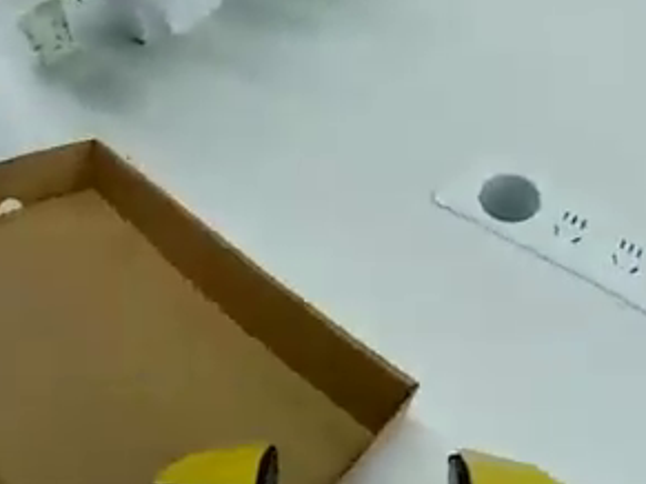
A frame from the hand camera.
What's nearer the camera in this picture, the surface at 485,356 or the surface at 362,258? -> the surface at 485,356
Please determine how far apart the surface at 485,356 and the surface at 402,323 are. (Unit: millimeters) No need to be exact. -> 49 mm
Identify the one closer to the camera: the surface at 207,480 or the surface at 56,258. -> the surface at 207,480
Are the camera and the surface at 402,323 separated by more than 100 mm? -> yep
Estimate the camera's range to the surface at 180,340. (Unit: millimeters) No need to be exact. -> 240 mm
